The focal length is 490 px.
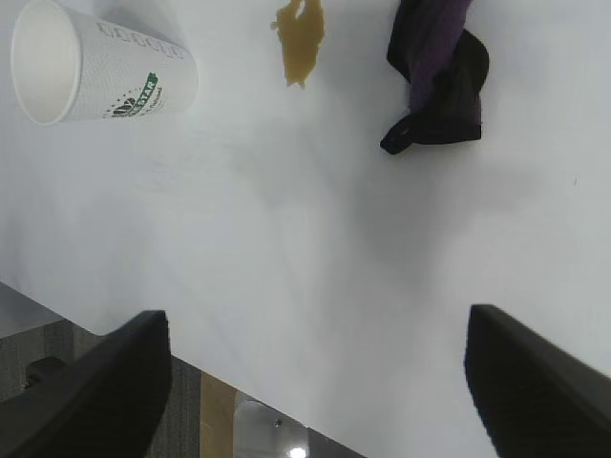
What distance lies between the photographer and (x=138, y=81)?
1.152 feet

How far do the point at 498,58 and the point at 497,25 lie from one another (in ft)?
0.060

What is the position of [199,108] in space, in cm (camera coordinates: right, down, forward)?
(-9.2, -9.2, 41.1)

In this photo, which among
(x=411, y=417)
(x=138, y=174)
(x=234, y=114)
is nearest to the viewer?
(x=411, y=417)

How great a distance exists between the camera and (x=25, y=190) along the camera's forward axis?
56.7cm

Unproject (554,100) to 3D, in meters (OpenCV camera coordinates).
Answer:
(0.134, -0.064, 0.269)

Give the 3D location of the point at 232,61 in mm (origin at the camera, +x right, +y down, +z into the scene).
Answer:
(-60, -123, 386)

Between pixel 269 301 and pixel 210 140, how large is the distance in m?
0.142

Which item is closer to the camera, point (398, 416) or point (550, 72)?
point (550, 72)

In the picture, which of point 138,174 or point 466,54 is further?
point 138,174

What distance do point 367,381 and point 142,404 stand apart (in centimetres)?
27.0

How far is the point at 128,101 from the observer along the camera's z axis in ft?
1.157

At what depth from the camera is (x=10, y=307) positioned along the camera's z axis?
0.733 metres

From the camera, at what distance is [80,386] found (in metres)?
0.084

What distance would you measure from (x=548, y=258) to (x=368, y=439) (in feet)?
0.598

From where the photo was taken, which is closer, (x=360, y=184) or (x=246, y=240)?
(x=360, y=184)

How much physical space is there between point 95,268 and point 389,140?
35.3 cm

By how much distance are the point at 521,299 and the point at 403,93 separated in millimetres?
145

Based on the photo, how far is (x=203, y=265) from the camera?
42.7 cm

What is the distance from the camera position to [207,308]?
1.409 feet

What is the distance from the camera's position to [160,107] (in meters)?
0.388

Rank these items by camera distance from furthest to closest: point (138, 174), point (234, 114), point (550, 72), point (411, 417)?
point (138, 174) → point (234, 114) → point (411, 417) → point (550, 72)

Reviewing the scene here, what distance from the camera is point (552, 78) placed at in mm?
269
